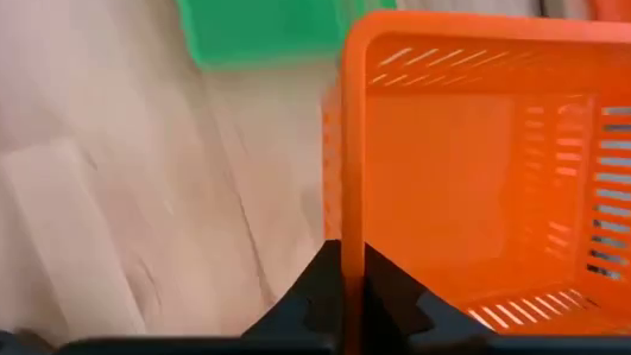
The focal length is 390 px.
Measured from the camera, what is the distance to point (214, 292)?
287 mm

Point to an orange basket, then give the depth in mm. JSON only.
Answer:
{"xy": [506, 175], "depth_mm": 197}

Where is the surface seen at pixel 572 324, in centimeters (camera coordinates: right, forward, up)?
(12.2, 18.1, -7.0)

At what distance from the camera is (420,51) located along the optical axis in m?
0.099

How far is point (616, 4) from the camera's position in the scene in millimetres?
448

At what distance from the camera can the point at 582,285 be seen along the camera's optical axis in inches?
7.94

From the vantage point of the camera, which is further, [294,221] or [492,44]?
[294,221]

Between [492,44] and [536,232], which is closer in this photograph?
[492,44]

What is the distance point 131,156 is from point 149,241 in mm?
60

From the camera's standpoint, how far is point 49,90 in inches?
9.31

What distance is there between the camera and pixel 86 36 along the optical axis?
0.244 m

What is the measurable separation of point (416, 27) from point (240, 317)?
10.62 inches

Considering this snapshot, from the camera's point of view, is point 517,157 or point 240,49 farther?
point 240,49

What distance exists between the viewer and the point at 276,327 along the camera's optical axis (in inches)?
2.32

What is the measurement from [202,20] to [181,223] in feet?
0.475

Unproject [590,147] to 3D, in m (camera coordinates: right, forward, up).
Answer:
(0.143, 0.200, 0.015)

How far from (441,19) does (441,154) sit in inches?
4.50

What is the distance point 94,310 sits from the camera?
0.828ft
